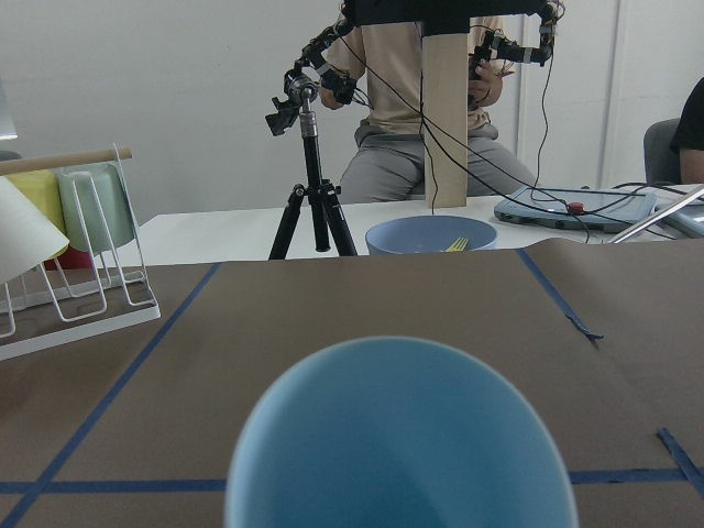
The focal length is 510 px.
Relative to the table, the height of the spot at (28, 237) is 11.2 cm.
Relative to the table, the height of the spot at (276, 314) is 0.0 cm.
